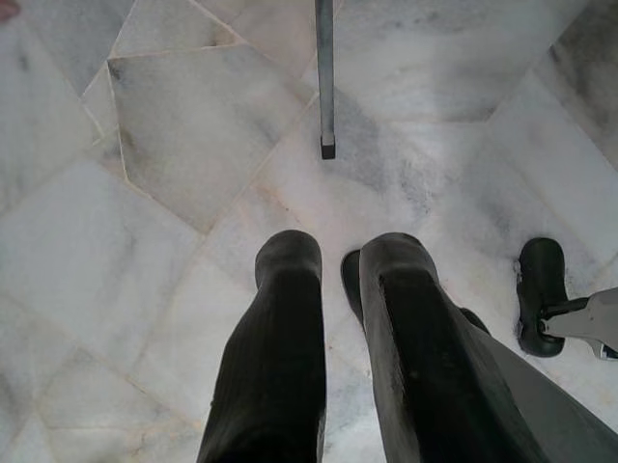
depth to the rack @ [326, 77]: 18.8 inches
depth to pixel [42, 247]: 25.6 inches
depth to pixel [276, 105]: 24.8 inches
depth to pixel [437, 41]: 24.5 inches
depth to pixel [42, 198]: 25.5 inches
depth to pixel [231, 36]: 24.8 inches
